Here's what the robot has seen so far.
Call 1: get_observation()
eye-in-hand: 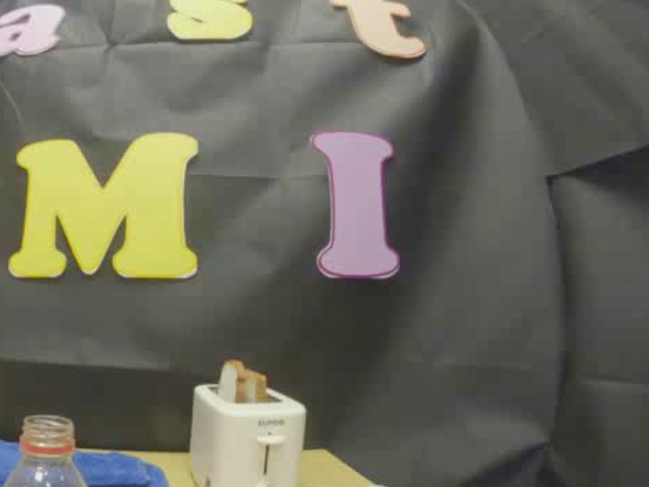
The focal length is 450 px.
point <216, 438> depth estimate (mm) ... 489
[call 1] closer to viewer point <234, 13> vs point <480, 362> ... point <480, 362>
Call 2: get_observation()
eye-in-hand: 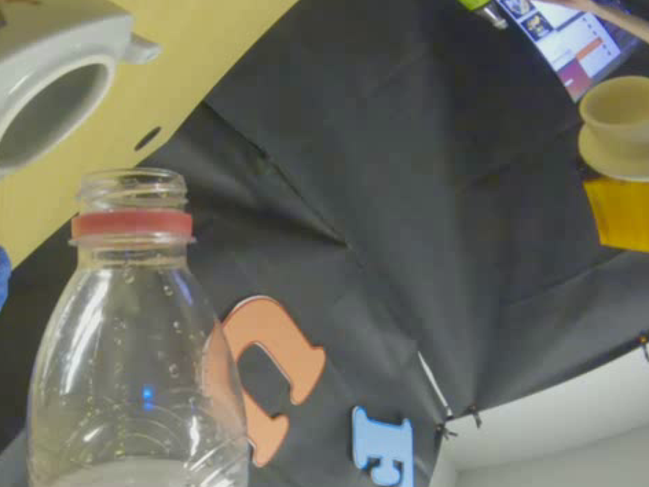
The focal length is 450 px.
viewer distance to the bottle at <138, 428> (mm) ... 81
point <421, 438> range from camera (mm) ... 1369
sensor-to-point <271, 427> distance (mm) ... 832
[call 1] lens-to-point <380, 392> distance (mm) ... 751
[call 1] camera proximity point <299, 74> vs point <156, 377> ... point <156, 377>
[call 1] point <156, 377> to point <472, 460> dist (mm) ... 616
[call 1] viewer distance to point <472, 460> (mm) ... 710
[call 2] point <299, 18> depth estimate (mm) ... 823
